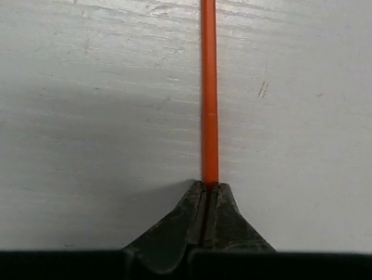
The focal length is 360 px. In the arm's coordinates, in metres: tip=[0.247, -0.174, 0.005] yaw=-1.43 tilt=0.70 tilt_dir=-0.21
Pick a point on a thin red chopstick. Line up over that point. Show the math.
Thin red chopstick: pixel (209, 54)
Spot straight below the gripper: (210, 190)
Offset right in the picture ≈ 0.000 m
Offset up in the picture ≈ 0.054 m
Picture right, in the arm's axes = (cos(yaw), sin(yaw)) = (cos(-1.43), sin(-1.43)) = (0.140, -0.990)
Picture up, in the arm's axes = (-sin(yaw), cos(yaw)) = (0.990, 0.140)
Move = offset right × picture right + offset up × picture up = 0.000 × (0.140, -0.990) + 0.054 × (0.990, 0.140) = (0.053, 0.008) m
Target = tip + move = (0.247, -0.174) + (0.053, 0.008) = (0.300, -0.166) m
Distance to move = √(0.053² + 0.008²) = 0.054 m
Lined up before the move (within 0.02 m)? 0.054 ≥ 0.02, so no
